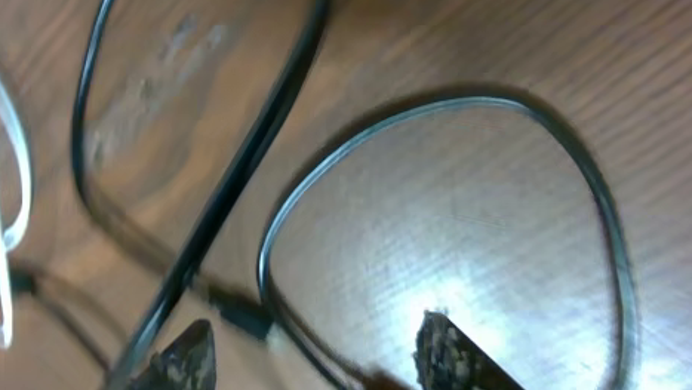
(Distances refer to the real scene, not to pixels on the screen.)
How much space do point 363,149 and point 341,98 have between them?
19 millimetres

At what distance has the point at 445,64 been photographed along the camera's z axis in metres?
0.151

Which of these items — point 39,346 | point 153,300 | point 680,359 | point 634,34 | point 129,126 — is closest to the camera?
point 634,34

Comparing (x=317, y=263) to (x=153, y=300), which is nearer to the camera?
(x=317, y=263)

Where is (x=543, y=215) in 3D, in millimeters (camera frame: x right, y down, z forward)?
(62, 7, 158)

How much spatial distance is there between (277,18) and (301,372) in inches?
5.44

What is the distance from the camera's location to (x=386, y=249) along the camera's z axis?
174 mm

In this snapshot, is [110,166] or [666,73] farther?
[110,166]

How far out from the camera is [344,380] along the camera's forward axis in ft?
0.636

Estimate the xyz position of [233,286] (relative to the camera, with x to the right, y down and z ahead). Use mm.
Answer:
(-46, 38, 194)

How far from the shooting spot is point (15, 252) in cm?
21.8

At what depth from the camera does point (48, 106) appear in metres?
0.190

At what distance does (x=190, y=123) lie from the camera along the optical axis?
177 millimetres

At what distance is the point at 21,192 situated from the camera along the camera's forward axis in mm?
206

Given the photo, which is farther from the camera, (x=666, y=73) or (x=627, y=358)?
(x=627, y=358)

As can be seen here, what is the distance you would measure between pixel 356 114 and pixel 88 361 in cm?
18.1

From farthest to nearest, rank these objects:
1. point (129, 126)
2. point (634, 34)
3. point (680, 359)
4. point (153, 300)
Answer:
point (153, 300) > point (129, 126) > point (680, 359) > point (634, 34)

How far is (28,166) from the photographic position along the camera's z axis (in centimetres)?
20.1

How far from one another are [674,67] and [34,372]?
302 mm

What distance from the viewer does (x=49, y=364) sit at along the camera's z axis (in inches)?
9.21

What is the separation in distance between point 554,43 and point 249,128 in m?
0.102

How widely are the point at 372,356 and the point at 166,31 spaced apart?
14.4 cm

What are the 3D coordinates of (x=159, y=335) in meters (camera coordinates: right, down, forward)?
(-0.084, 0.064, 0.211)
